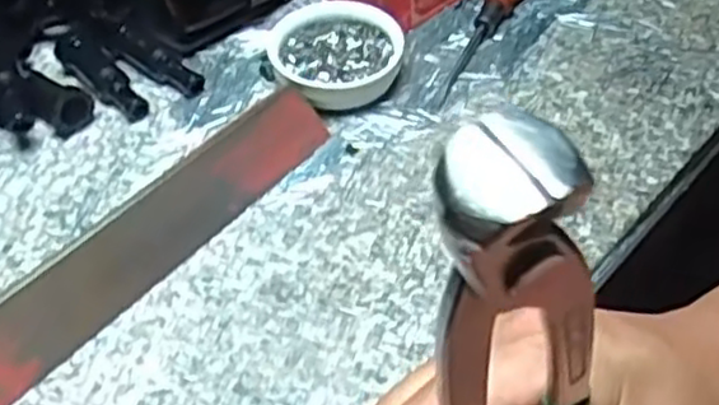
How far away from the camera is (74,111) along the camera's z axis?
1.574 feet

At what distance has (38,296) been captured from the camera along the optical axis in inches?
15.35

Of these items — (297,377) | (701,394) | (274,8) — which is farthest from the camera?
(274,8)

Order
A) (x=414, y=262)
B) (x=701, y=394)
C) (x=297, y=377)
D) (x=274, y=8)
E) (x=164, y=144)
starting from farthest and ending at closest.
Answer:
(x=274, y=8) > (x=164, y=144) > (x=414, y=262) > (x=297, y=377) > (x=701, y=394)

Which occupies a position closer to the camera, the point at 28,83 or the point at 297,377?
the point at 297,377

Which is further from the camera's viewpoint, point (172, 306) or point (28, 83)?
point (28, 83)

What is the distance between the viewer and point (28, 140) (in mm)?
482

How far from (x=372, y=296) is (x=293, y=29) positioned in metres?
0.180

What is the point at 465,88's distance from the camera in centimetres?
49.4

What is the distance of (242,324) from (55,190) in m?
0.133

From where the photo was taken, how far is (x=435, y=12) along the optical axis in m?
0.541

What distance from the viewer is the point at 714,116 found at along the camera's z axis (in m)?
0.471

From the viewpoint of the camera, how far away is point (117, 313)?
0.405 metres

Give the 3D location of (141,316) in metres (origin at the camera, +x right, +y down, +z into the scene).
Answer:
(-0.095, 0.049, 0.403)

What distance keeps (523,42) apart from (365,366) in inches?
9.44

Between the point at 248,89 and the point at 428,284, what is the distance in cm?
17.2

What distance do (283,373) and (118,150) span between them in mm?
168

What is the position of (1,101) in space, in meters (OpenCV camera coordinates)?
(-0.185, -0.054, 0.474)

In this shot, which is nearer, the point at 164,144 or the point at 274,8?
the point at 164,144

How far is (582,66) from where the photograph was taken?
50.6 centimetres

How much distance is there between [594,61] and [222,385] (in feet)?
0.938

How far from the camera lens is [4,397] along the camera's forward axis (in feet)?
1.222

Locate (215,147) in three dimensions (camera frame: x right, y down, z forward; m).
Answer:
(-0.071, -0.028, 0.442)
